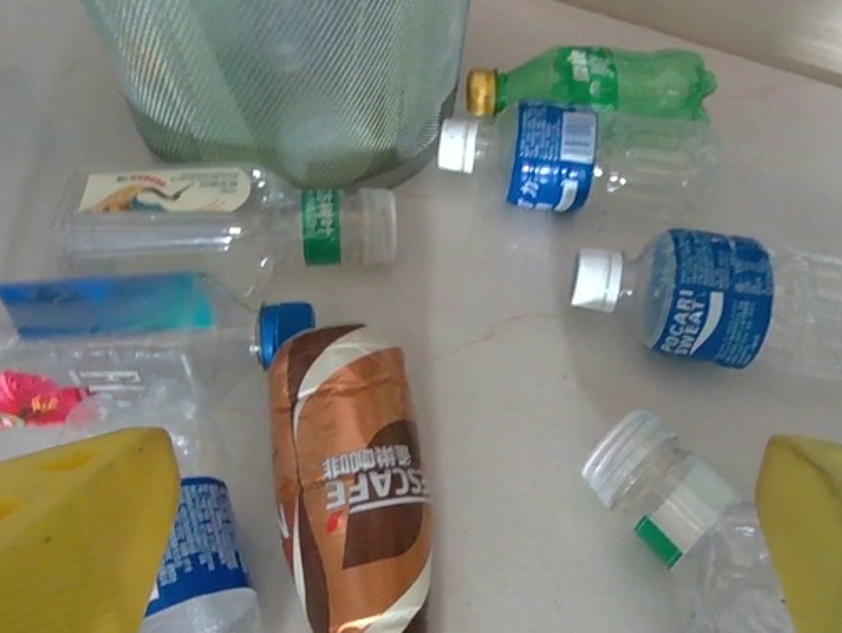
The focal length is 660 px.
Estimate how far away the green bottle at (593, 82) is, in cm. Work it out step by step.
Physical span ≈ 15.9 cm
Opposite edges: (468, 79), (715, 85)
Apparent span = √((715 − 468)² + (85 − 79)²) = 247 px
Distance = focal length × physical span ÷ apparent span = 660 × 15.9 ÷ 247 = 42.5 cm
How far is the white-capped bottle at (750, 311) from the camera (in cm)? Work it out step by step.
Physical span ≈ 5.9 cm
Opposite edges: (742, 367), (760, 244)
Apparent span = √((760 − 742)² + (367 − 244)²) = 124 px
Distance = focal length × physical span ÷ apparent span = 660 × 5.9 ÷ 124 = 31.4 cm
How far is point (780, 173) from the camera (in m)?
0.448
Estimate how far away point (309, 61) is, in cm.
31.6
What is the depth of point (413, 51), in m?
0.347
